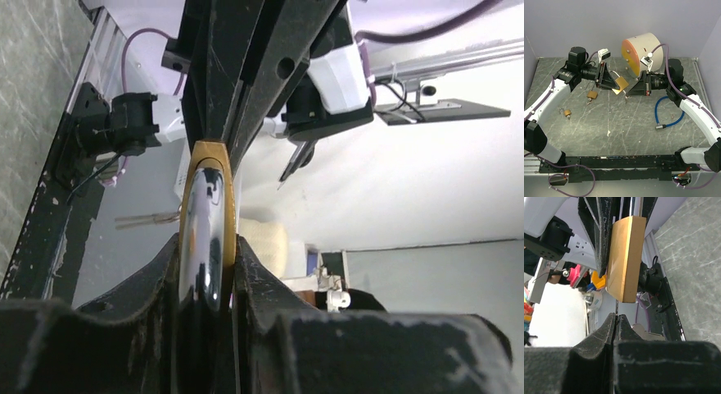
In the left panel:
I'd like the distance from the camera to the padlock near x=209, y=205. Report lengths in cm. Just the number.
10.3
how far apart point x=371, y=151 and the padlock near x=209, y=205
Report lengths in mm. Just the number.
1490
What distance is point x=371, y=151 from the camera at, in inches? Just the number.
59.3
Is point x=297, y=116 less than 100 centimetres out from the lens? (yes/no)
yes
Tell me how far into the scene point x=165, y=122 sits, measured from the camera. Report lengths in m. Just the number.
0.506
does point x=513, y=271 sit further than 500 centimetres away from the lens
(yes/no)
no
